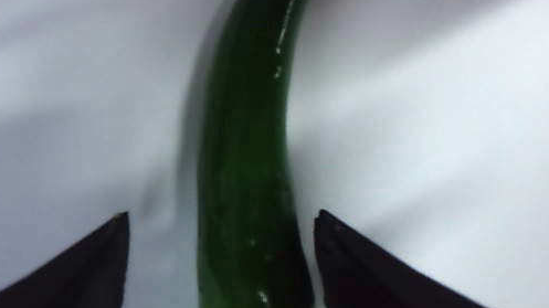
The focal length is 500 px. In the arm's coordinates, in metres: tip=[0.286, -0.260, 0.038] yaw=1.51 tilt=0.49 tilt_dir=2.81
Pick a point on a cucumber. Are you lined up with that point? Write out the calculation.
Cucumber: at (247, 182)
Spot straight below the gripper: (222, 229)
Error right in the picture: about 0.004 m
Error up in the picture: about 0.012 m
Picture right, in the arm's axes = (cos(yaw), sin(yaw)) = (cos(1.51), sin(1.51)) = (0.061, 0.998)
Picture up, in the arm's axes = (-sin(yaw), cos(yaw)) = (-0.998, 0.061)
Move = error right * picture right + error up * picture up = 0.004 * (0.061, 0.998) + 0.012 * (-0.998, 0.061) = (-0.012, 0.005) m
Target = tip + move = (0.286, -0.260) + (-0.012, 0.005) = (0.274, -0.255) m
Length of the move = sqrt((-0.012)^2 + 0.005^2) = 0.013 m
Lined up (within 0.02 m)? 0.013 < 0.02, so yes
